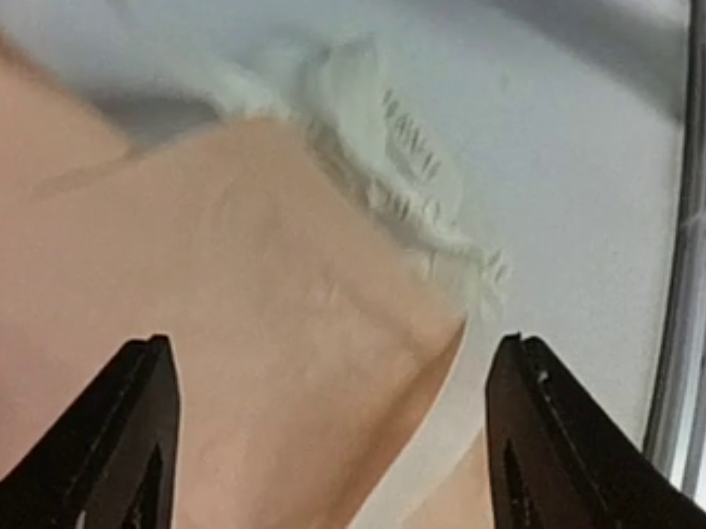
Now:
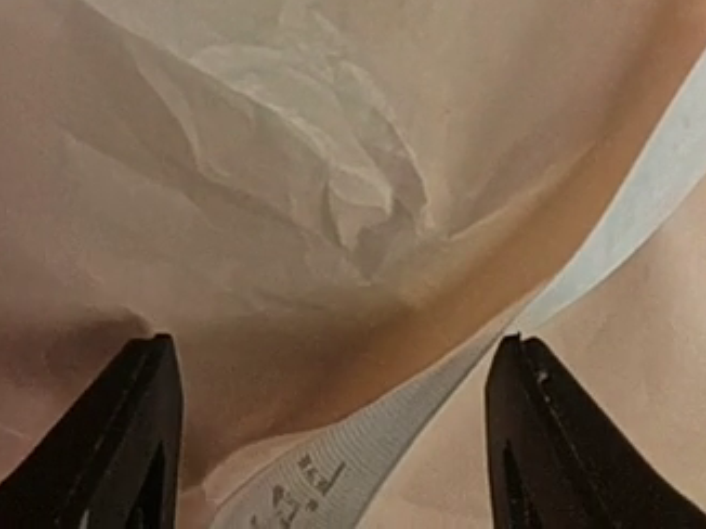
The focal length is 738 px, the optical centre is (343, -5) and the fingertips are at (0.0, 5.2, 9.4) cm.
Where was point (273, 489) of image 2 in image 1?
out of view
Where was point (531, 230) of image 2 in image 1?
out of view
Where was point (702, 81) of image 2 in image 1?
[409, 461]
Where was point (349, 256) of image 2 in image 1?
out of view
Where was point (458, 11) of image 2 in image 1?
[230, 458]
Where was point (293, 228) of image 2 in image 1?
out of view
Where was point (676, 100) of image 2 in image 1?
[384, 481]
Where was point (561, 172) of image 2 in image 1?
out of view
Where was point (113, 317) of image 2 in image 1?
out of view
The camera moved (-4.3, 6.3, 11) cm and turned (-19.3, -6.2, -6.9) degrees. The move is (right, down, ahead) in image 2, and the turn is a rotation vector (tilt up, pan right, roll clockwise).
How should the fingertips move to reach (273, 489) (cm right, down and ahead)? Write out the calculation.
In image 1: out of view, so can't triangulate
Depth by eye ~ 9.5 cm
Right of the camera ~ -1.1 cm
Down from the camera ~ 7.5 cm
Offset = (right, down, depth) - fingertips = (-1.1, 7.5, 9.5) - (0.0, 5.2, 9.4) = (-1.1, 2.3, 0.1) cm
Between the fingers? no
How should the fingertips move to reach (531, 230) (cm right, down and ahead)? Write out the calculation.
In image 1: out of view, so can't triangulate
Depth by eye ~ 11.6 cm
Right of the camera ~ 3.1 cm
Down from the camera ~ 3.9 cm
Offset = (right, down, depth) - fingertips = (3.1, 3.9, 11.6) - (0.0, 5.2, 9.4) = (3.1, -1.3, 2.2) cm
Between the fingers? no
